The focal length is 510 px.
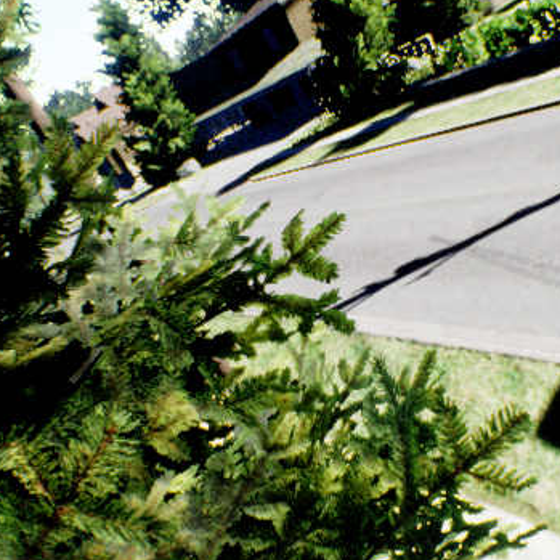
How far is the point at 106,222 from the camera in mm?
3277

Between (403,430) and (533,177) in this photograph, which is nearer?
(403,430)

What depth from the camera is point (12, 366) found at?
195 centimetres

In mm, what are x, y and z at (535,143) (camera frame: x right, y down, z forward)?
(5823, -3083, 11450)

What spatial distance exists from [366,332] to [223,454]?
6686mm

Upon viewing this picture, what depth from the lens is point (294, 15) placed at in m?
35.8

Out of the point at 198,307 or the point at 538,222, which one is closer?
the point at 198,307

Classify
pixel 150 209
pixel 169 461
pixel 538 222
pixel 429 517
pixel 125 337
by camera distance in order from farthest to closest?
pixel 150 209 → pixel 538 222 → pixel 169 461 → pixel 125 337 → pixel 429 517

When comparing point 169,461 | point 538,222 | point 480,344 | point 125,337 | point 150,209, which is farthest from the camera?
point 150,209

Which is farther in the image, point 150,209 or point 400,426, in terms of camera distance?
point 150,209

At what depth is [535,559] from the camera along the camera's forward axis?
4021mm

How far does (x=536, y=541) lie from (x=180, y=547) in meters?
3.73

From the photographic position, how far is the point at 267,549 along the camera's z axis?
5.53ft

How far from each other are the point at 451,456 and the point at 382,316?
7.33m

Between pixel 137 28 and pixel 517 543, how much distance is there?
156 feet

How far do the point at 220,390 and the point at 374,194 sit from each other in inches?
513

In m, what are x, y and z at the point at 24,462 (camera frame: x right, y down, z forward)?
(-0.53, 0.38, 1.09)

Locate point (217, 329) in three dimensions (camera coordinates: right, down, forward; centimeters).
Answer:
(-138, 114, 1165)

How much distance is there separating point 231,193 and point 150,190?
2462 cm

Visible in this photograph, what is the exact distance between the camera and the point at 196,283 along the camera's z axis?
7.36 ft

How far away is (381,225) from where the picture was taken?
12.1 m

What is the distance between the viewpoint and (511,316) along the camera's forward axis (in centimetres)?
689

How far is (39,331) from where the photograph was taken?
2.16 m
